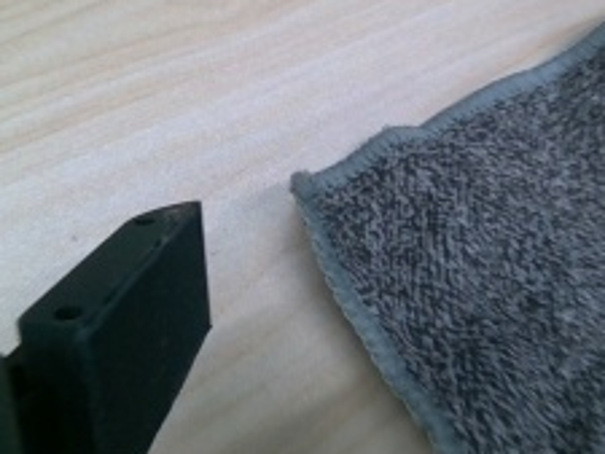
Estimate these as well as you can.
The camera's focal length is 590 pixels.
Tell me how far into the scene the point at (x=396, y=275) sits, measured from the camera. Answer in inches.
About 5.0 in from the camera.
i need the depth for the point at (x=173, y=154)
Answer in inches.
It's about 5.5 in away.
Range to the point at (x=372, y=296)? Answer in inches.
Its depth is about 5.0 in.
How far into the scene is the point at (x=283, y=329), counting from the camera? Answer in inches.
Maybe 5.0 in.
